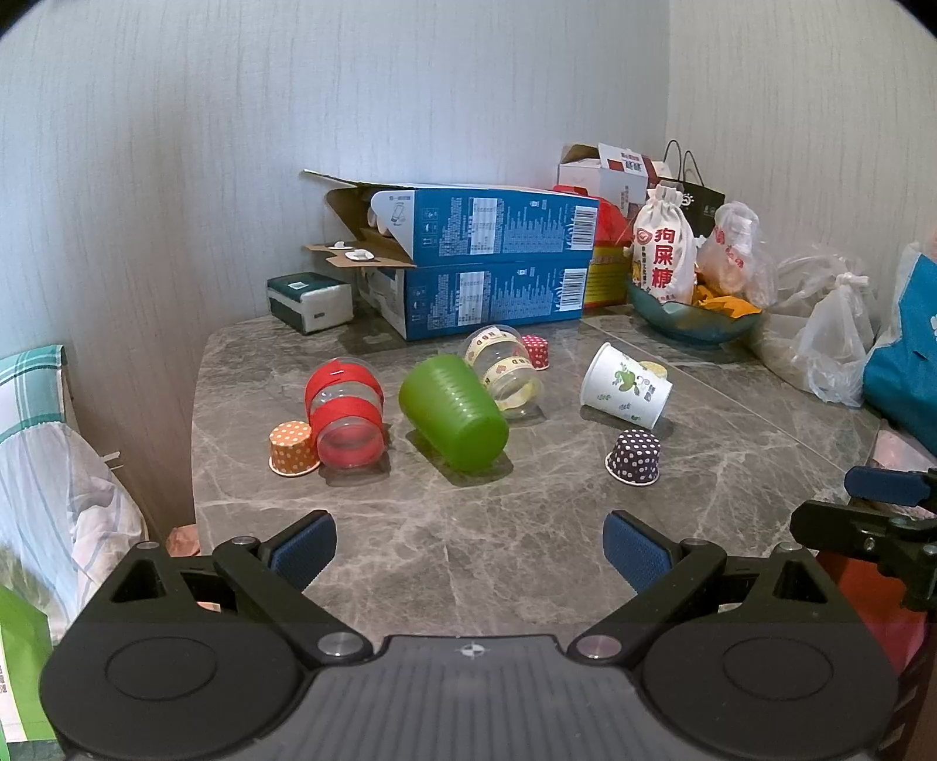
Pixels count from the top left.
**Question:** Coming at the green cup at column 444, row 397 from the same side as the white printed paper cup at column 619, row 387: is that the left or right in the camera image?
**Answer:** right

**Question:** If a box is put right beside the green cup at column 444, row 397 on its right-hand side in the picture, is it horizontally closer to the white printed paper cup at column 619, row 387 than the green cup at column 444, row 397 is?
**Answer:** yes

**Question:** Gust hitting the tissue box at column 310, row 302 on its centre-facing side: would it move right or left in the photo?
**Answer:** left

